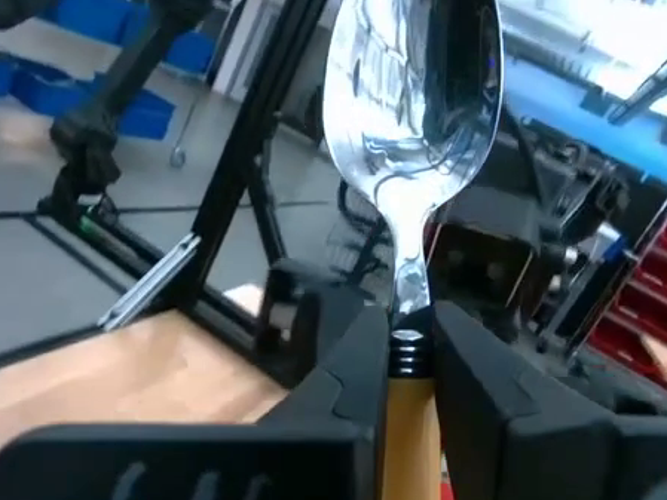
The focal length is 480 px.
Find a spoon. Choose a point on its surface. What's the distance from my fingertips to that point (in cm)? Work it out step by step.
Where the fingertips would meet: pixel (399, 326), depth ≈ 10.9 cm
Spoon: pixel (413, 86), depth ≈ 13.0 cm
Forward = object depth − fingertip depth = 13.0 − 10.9 = 2.1 cm
Right of the fingertips ≈ 0.6 cm
Down from the fingertips ≈ -6.1 cm
Total distance = √(forward² + right² + down²) = √(2.1² + 0.6² + (-6.1)²) = 6.5 cm
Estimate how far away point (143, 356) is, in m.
0.53
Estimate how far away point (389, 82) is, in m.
0.13
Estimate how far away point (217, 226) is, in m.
0.61
